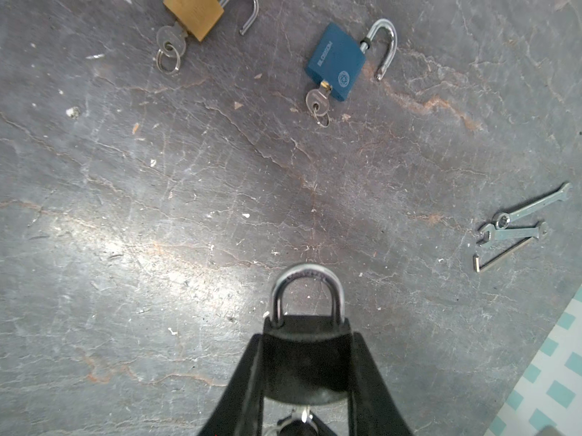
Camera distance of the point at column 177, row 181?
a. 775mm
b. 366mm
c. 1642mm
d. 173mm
d. 173mm
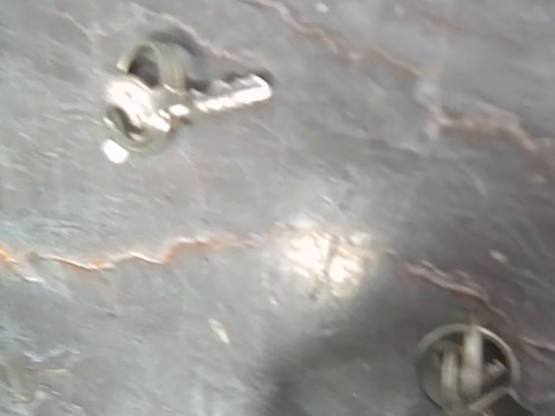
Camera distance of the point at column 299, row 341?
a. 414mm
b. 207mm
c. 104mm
c. 104mm
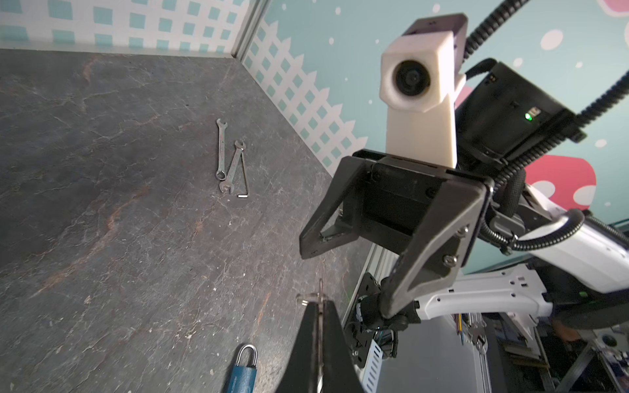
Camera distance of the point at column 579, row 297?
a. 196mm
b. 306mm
b. 306mm
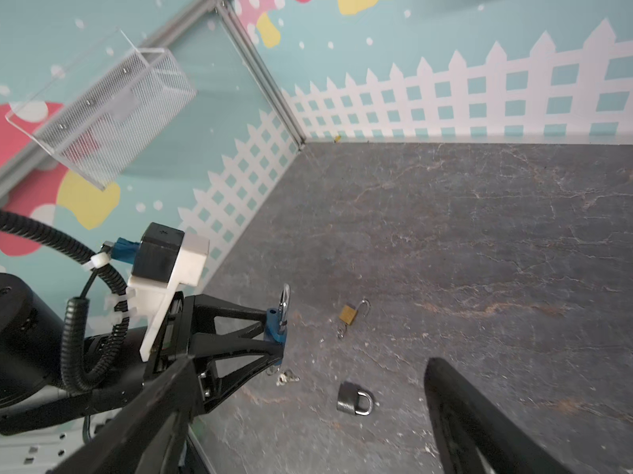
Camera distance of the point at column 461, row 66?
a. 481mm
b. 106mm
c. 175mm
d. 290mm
a. 481mm
